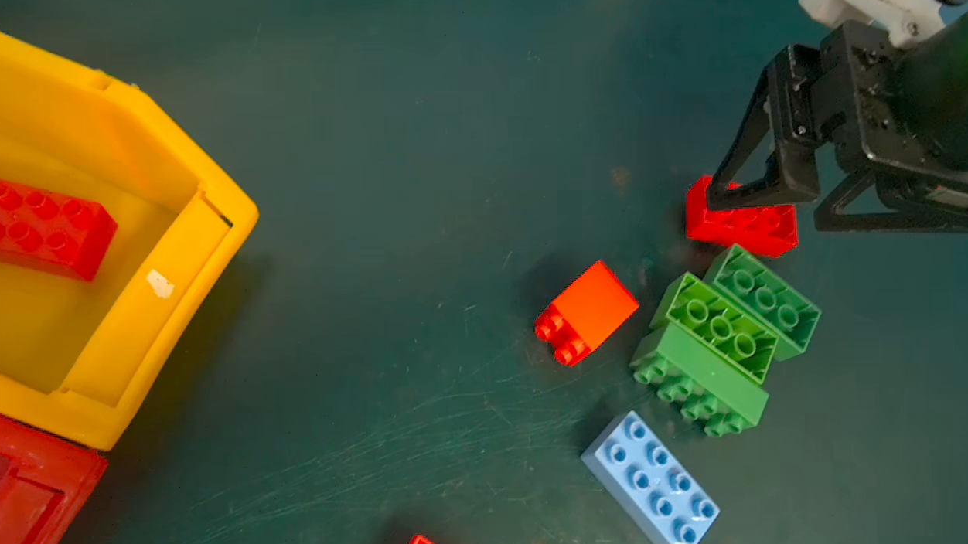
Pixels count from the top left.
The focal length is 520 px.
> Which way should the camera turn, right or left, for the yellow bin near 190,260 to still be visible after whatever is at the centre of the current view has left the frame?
Left
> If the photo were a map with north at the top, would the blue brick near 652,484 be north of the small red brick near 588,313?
No
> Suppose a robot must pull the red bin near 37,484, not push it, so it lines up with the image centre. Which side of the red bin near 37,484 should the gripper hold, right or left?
Right
